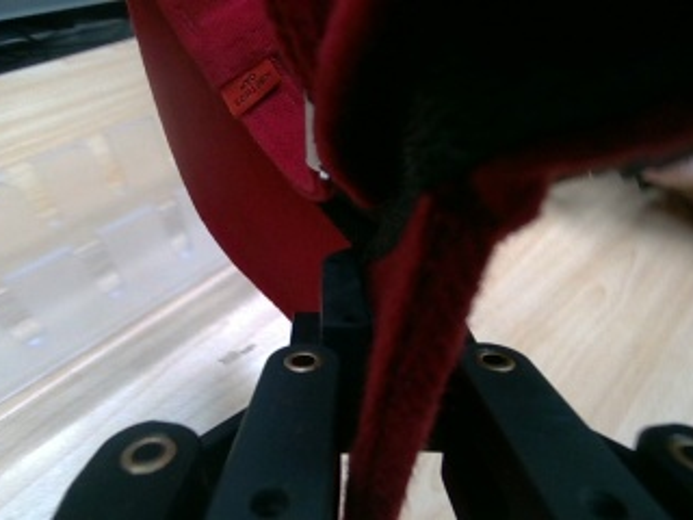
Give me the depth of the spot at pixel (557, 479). 2.1 inches.
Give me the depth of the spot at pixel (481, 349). 3.2 inches.
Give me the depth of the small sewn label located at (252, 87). 5.3 inches.
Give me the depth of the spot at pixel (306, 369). 2.9 inches.
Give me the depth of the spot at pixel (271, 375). 2.8 inches.
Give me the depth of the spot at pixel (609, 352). 12.8 inches.
